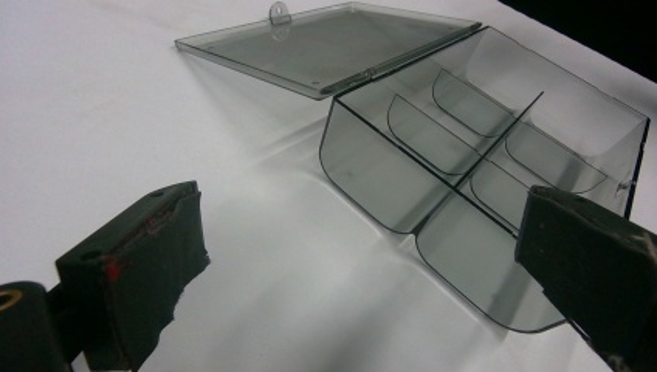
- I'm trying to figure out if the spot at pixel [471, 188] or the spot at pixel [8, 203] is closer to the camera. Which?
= spot at pixel [8, 203]
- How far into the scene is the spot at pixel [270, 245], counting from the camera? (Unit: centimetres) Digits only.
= 14.2
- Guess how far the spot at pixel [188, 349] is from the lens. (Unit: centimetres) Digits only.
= 11.0
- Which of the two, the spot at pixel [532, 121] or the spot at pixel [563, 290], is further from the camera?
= spot at pixel [532, 121]
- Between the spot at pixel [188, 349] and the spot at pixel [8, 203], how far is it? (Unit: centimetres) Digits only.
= 9.0
